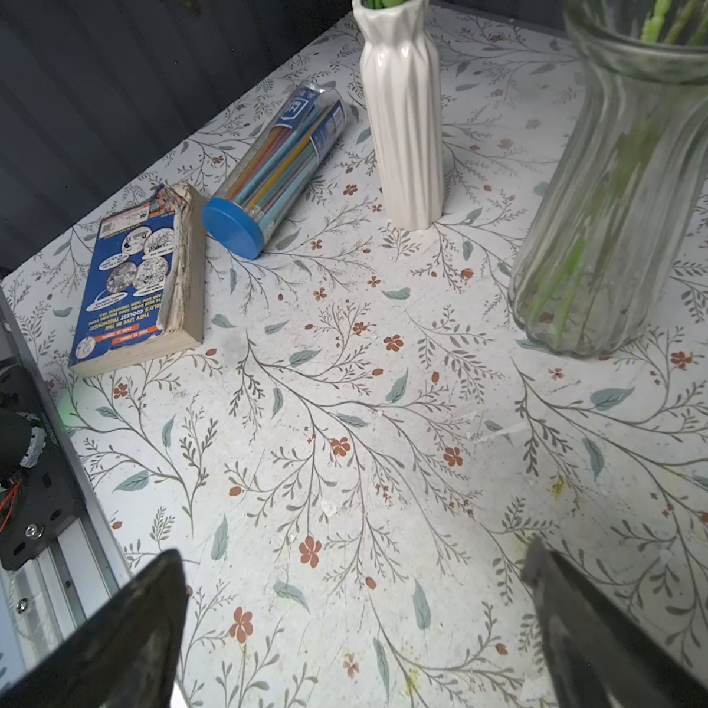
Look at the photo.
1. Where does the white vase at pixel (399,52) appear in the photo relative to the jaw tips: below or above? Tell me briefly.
The white vase at pixel (399,52) appears above the jaw tips in the photo.
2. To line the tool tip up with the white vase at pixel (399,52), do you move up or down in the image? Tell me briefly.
Up.
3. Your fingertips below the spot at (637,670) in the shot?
No.
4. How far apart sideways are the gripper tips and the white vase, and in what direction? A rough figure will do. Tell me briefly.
Approximately 0.02 m to the right.
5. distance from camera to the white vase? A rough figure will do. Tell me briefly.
The depth is 0.27 m.
